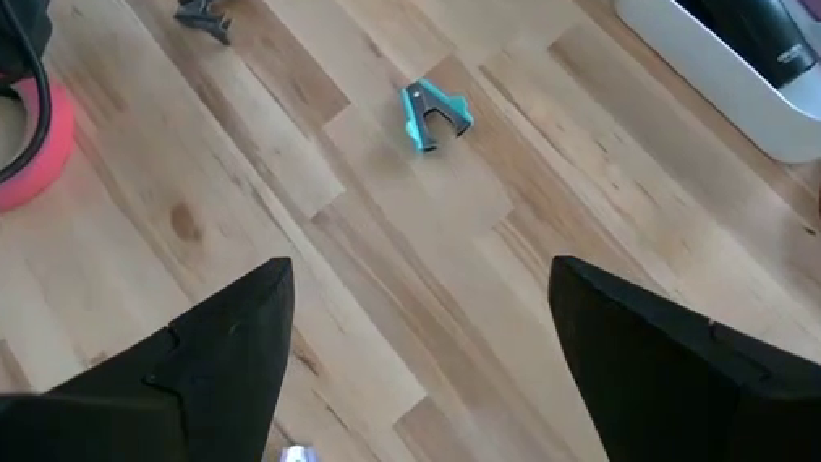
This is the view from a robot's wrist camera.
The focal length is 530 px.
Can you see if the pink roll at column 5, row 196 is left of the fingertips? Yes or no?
Yes.

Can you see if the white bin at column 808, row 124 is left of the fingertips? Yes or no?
No.

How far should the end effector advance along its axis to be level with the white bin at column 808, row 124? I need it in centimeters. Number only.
20.2

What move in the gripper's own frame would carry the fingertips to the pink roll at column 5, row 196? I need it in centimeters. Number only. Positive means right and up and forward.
(-29.3, -8.8, 26.7)

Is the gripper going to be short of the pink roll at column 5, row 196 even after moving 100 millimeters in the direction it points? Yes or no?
Yes.

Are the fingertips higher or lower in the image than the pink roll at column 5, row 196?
Lower.

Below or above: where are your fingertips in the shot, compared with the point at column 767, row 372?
Above.

